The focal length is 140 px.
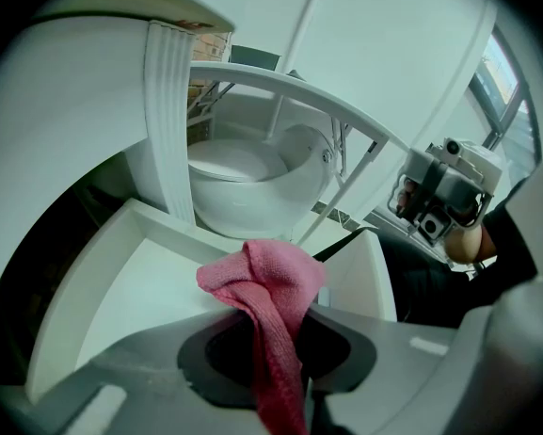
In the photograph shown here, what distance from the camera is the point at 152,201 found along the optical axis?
0.141 meters

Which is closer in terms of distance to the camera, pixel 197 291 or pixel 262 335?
pixel 262 335

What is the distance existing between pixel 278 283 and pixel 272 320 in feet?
0.072

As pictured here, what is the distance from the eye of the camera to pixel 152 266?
0.441ft

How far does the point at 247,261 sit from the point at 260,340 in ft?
0.167

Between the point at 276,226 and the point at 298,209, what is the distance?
0.130m

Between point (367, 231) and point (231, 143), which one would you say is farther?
point (231, 143)

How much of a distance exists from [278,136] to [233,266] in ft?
2.755

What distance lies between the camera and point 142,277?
12.2 cm

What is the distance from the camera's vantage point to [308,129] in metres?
0.575

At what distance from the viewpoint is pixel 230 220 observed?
60.3 cm

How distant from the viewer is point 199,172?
1.536 ft

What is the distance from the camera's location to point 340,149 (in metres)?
0.534

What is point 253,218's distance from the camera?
593 mm

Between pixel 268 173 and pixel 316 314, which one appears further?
pixel 268 173

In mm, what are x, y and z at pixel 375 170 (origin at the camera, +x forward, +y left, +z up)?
(861, -722, 338)

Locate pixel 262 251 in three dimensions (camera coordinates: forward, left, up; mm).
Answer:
(84, 6, -21)

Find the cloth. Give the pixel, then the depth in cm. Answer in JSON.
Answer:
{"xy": [267, 288], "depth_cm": 8.2}
